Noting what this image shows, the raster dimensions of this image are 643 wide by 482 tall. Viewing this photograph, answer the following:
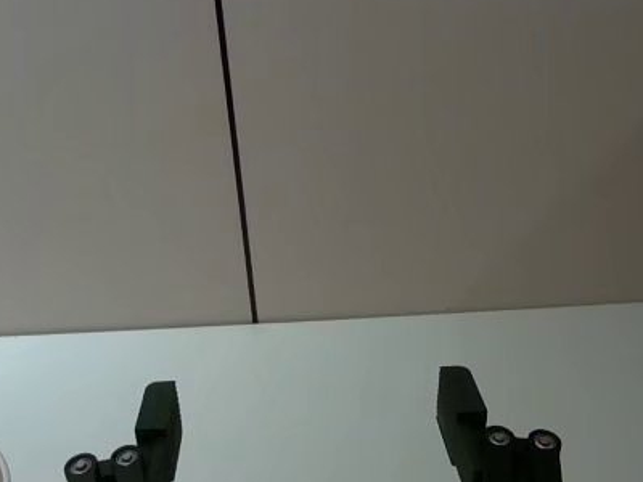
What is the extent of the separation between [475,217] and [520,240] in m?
0.041

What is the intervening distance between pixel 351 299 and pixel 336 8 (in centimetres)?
22.6

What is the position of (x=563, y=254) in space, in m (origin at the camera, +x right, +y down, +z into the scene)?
(0.183, 0.010, 0.487)

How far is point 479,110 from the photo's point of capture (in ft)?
1.388

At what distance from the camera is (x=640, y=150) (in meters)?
0.441

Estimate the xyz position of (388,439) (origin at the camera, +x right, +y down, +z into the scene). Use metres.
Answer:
(0.043, 0.128, 0.417)

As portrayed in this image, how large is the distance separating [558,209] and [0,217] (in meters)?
0.410

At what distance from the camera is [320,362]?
18.82 inches

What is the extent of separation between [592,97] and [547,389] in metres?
0.200

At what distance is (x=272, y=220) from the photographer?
0.465m

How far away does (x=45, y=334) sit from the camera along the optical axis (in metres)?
0.516

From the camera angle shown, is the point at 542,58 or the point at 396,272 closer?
the point at 542,58

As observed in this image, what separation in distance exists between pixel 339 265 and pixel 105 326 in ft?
0.653

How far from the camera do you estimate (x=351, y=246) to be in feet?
1.571

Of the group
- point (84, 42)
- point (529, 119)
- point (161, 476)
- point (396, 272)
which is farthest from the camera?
point (396, 272)

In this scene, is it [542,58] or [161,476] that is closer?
[161,476]

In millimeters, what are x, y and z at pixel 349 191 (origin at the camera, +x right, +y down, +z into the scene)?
(20, -35, 454)

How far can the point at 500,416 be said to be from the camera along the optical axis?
0.428 meters

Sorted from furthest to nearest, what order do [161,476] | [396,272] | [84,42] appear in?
[396,272], [84,42], [161,476]

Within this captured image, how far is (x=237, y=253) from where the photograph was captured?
0.479 meters

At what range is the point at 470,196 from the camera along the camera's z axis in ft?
1.504

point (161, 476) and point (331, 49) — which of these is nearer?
point (161, 476)

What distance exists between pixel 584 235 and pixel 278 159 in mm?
234
